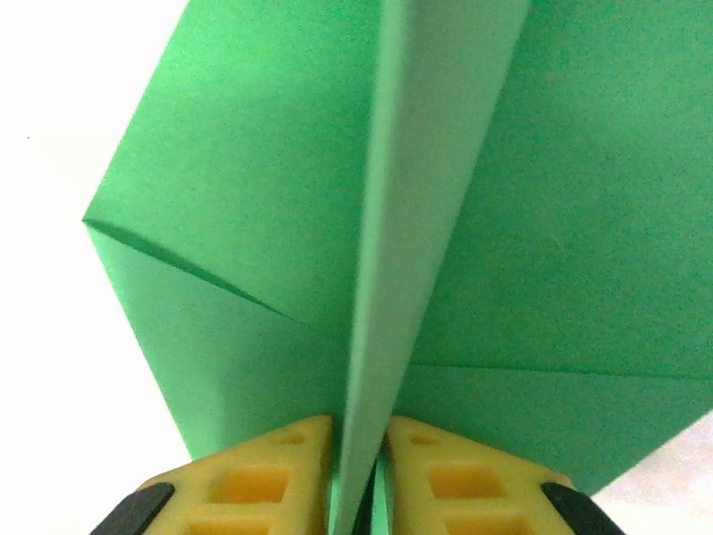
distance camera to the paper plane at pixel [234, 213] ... 85mm
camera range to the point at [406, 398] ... 90mm
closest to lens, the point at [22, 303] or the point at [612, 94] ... The point at [612, 94]
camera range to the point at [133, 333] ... 96mm
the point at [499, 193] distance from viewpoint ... 76mm
